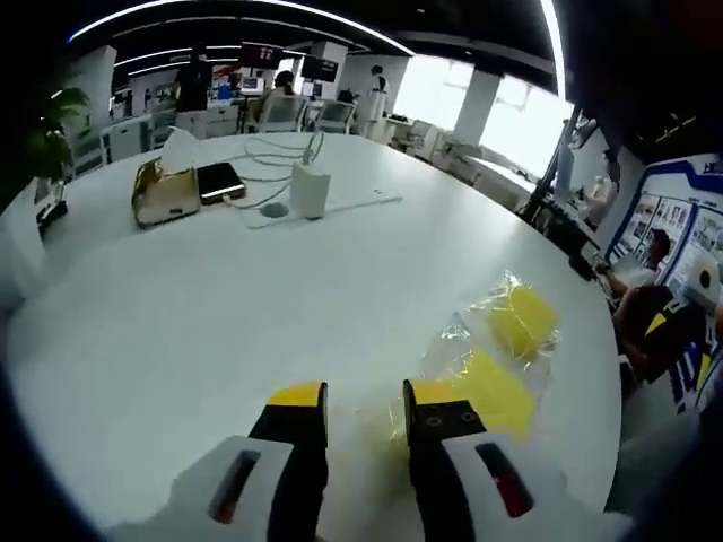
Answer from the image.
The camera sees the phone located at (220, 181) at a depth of 0.3 metres.
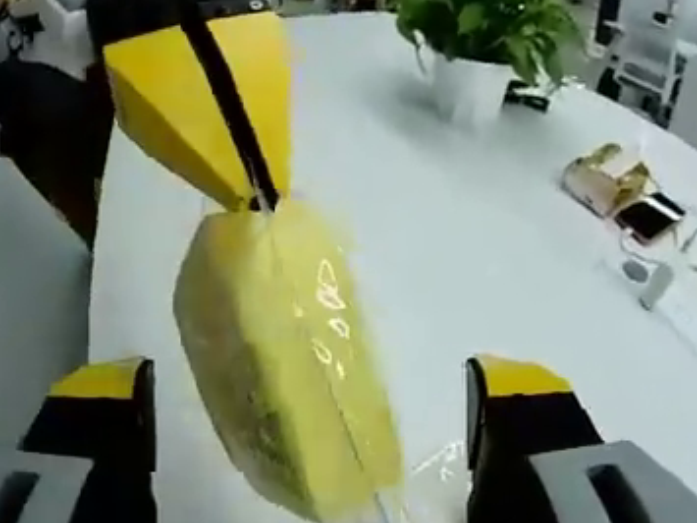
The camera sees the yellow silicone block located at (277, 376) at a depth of 0.1 metres.
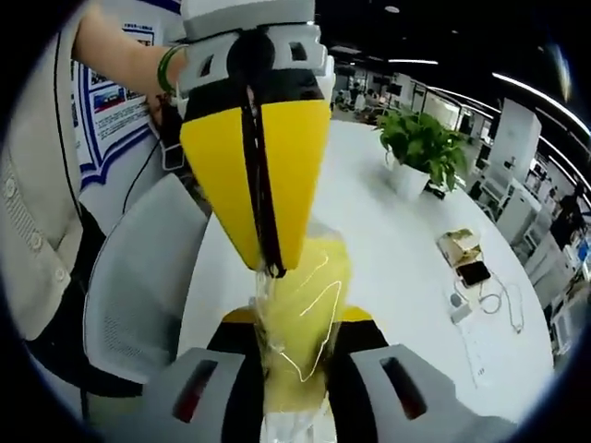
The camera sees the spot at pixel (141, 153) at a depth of 1.4 metres.
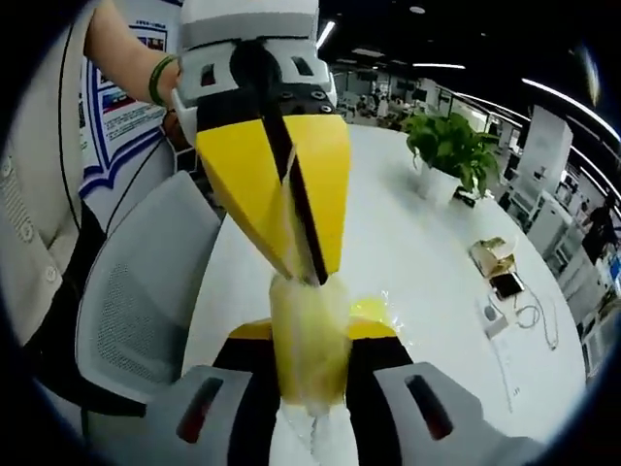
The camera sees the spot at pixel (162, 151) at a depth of 1.5 metres.
